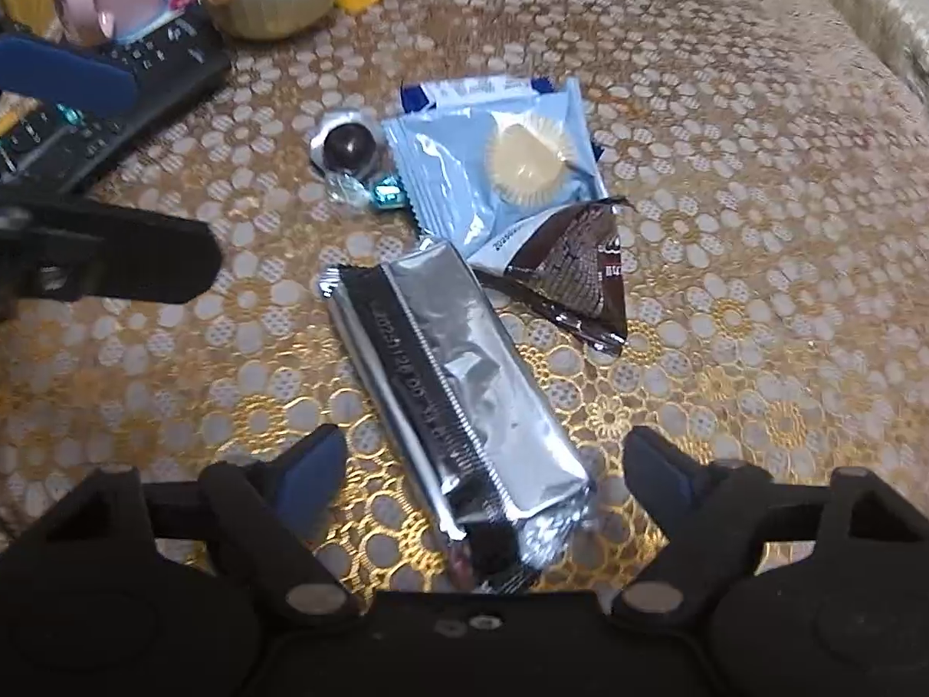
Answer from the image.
To fit around the silver packet, the fingers should spread 4 centimeters.
